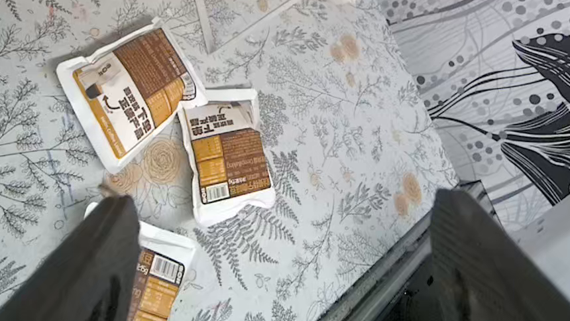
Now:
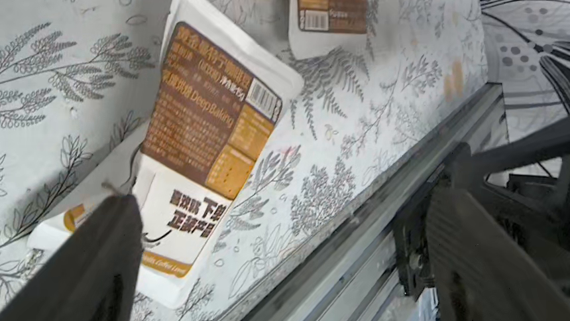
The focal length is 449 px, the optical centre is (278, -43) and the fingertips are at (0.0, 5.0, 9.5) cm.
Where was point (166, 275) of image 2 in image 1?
out of view
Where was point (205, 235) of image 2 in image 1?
out of view
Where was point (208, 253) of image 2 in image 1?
out of view
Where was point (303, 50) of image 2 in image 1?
[210, 218]
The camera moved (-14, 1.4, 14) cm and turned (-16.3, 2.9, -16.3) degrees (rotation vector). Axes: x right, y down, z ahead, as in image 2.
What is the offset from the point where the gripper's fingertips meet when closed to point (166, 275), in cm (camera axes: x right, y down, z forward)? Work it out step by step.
In image 1: out of view, so can't triangulate
Estimated depth ≈ 21.1 cm
Right of the camera ≈ -5.3 cm
Down from the camera ≈ 14.0 cm
From the fingertips = (right, down, depth) − fingertips = (-5.3, 14.0, 21.1) − (0.0, 5.0, 9.5) = (-5.3, 9.0, 11.6) cm
Between the fingers? no
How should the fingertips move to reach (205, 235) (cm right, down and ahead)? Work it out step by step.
In image 1: out of view, so can't triangulate
Estimated depth ≈ 21.7 cm
Right of the camera ≈ -3.5 cm
Down from the camera ≈ 12.6 cm
From the fingertips = (right, down, depth) − fingertips = (-3.5, 12.6, 21.7) − (0.0, 5.0, 9.5) = (-3.5, 7.6, 12.2) cm
Between the fingers? no
